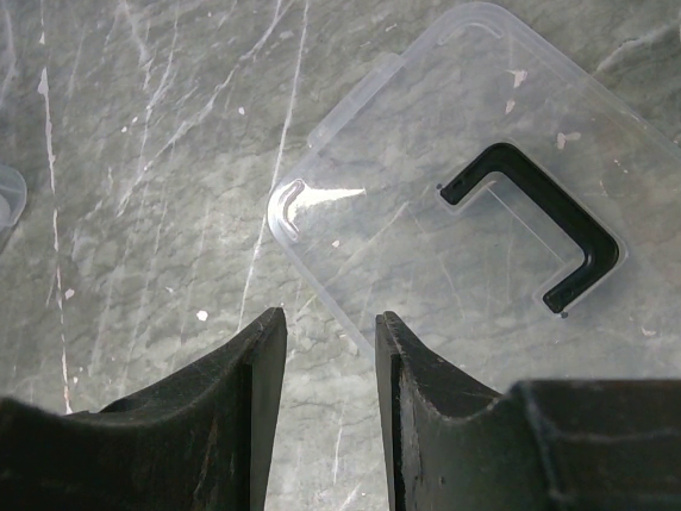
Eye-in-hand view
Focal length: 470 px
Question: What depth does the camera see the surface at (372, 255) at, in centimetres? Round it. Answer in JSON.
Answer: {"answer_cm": 26}

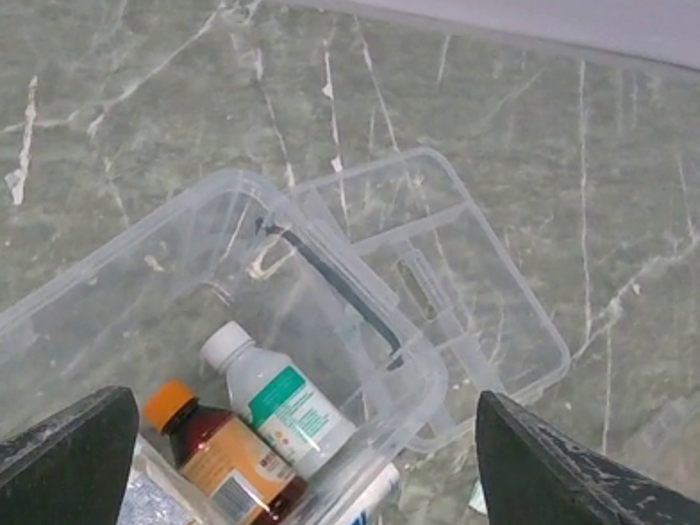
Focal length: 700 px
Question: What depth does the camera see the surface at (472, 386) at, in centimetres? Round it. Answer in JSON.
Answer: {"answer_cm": 50}

